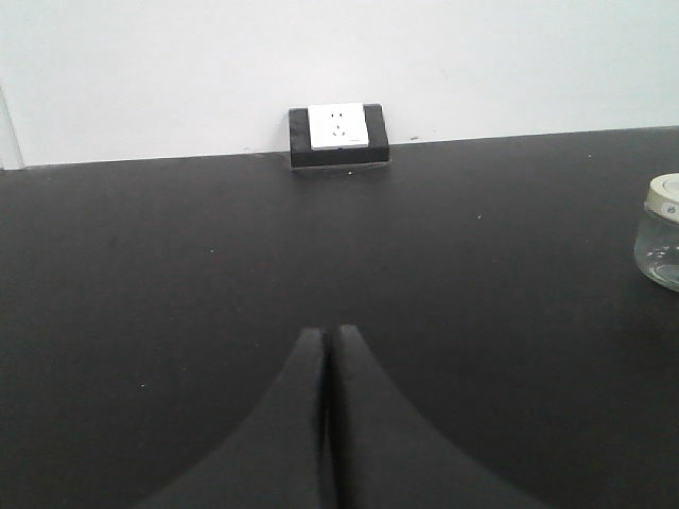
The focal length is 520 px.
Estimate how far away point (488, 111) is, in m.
0.836
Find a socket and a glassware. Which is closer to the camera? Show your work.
Socket: at (337, 134), depth ≈ 76.7 cm
Glassware: at (663, 232), depth ≈ 41.6 cm
Compare the depths: 41.6 < 76.7
Closer to the camera: glassware
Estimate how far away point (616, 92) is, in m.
0.837
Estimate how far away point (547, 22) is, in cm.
78.3
